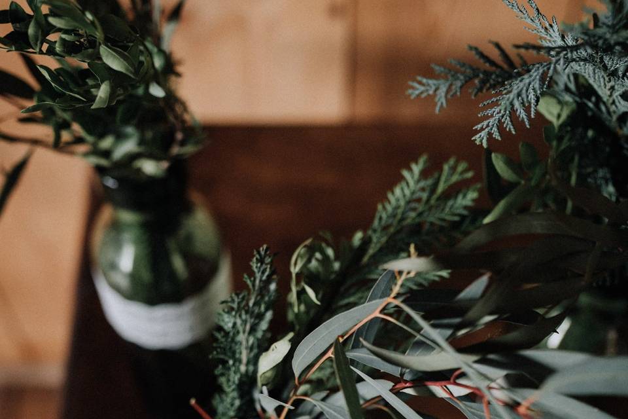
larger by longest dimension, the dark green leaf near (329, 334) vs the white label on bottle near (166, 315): the white label on bottle
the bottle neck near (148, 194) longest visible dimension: 66mm
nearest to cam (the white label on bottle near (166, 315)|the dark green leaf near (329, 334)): the dark green leaf
